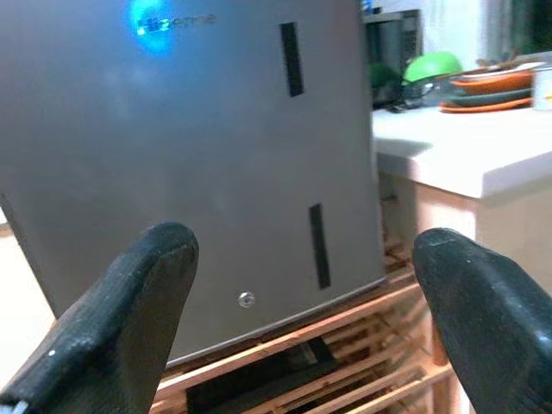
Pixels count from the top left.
Query: Range to the surface at <355, 281> (cm)?
Result: roughly 46.0 cm
Query: How far is the surface at <331, 241> from me, looking through this camera (cm)?
Result: roughly 42.5 cm
Query: From the camera, how far is the surface at <318, 228> (cm)?
Result: roughly 41.3 cm
Query: Compare the surface at <430, 247> with the surface at <150, 26>: which one is closer to the camera?
Result: the surface at <430, 247>
Query: The surface at <355, 192> — depth (cm)?
Result: roughly 41.9 cm
Query: How much distance separates the camera from the surface at <435, 157> (cm)?
Result: roughly 49.4 cm
Query: Compute the norm of the vector from the surface at <430, 247> to the surface at <331, 241>. Use cm.
Result: roughly 33.4 cm
